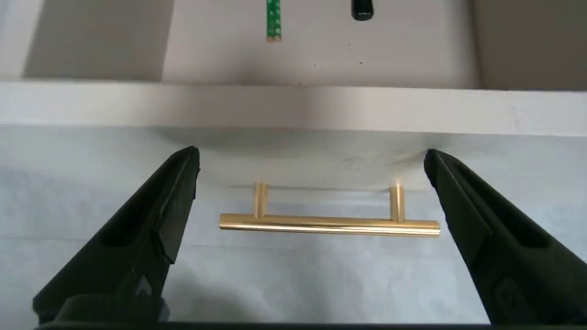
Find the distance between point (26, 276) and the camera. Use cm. 67.4
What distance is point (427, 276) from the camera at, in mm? 624
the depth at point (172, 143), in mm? 141
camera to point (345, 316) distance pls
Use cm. 61.9
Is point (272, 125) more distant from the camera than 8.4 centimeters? Yep
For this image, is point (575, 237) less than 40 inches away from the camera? Yep
